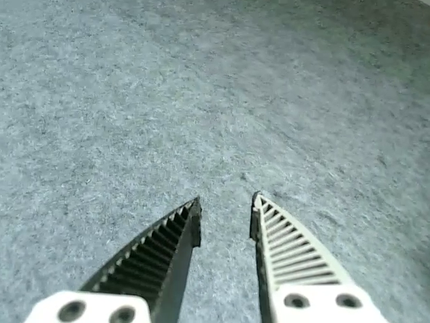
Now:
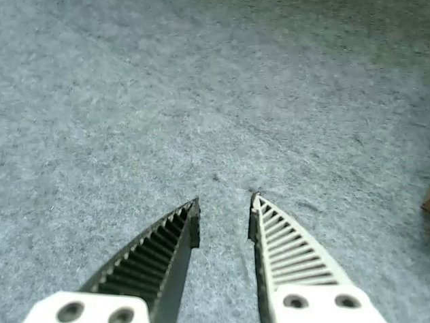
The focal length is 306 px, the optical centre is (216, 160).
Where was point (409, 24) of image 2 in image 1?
out of view
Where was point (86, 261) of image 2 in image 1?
[116, 235]
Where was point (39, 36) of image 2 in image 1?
[83, 15]
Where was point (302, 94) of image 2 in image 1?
[333, 108]
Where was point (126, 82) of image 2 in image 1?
[164, 71]
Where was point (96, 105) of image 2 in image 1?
[135, 90]
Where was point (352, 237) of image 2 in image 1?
[366, 254]
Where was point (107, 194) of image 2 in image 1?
[140, 176]
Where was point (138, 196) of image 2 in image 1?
[169, 183]
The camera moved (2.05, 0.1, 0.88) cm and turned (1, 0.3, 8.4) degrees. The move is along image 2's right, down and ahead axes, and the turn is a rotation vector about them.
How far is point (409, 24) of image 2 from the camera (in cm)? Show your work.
Same point in image 1: out of view, so can't triangulate
Depth by eye ≈ 31.8 cm
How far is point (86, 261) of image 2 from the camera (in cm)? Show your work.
Same point in image 1: (116, 235)
Lens distortion: small
Corrected for the turn = (116, 235) rotated by (-1, -0.3, -8.4) degrees = (126, 255)
Disparity in x = 126 - 86 = 40 px
Pixels from centre = 126 - 216 = -90 px
Depth = (focal length × move right - pixels from centre × move ahead) / disparity = (306 × 2.05 - (-90) × 0.88) / 40 = (627.3 - (-79.2)) / 40 = 706.5 / 40 = 17.7 cm
